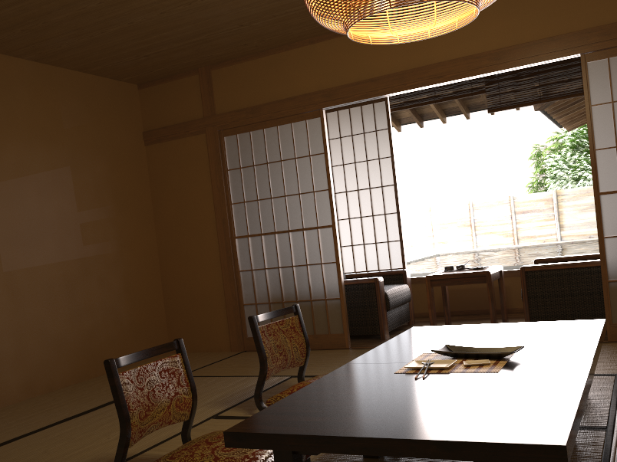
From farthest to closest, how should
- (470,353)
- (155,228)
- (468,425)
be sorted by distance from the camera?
(155,228)
(470,353)
(468,425)

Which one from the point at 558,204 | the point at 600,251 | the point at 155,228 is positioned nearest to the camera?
the point at 600,251

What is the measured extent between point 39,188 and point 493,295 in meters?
3.65

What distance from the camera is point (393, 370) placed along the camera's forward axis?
273cm

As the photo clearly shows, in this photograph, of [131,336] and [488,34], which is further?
[131,336]

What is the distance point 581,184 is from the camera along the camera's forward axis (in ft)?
51.1

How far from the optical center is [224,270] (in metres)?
5.93

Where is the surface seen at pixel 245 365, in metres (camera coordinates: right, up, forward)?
(-0.49, -1.04, 5.21)

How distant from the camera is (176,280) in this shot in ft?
20.3

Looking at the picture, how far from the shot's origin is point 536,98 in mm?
6472

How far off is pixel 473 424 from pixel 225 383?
292 cm

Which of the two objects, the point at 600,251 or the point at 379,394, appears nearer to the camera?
the point at 379,394

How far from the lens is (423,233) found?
13162mm

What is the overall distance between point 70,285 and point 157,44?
6.47 ft

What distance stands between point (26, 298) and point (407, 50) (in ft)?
11.0

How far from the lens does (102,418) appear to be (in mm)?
3926

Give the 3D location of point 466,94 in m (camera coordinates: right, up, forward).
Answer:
(1.53, 1.32, 6.72)

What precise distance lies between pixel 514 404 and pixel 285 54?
414cm

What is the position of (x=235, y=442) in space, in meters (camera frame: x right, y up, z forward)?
(-0.22, -0.65, 2.06)

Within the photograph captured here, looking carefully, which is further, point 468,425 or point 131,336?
point 131,336

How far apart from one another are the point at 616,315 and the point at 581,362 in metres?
5.03

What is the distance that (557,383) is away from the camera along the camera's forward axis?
226cm

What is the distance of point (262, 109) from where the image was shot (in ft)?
18.7
